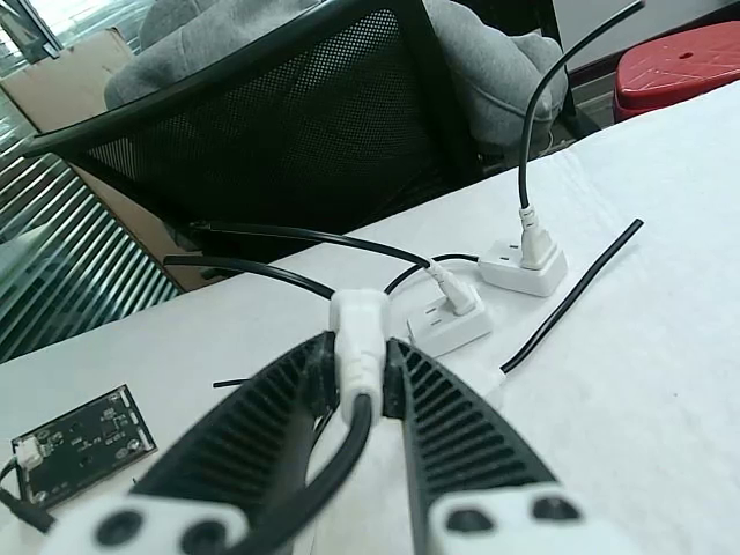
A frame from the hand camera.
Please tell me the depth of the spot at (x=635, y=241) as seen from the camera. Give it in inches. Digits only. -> 13.0
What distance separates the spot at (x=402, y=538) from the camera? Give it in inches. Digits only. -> 10.0
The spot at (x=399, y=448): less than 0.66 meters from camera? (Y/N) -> Y
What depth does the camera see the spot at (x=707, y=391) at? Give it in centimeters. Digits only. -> 24.1
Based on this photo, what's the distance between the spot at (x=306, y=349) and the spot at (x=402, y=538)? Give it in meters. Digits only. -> 0.172
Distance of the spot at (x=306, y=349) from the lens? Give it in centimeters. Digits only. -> 12.6
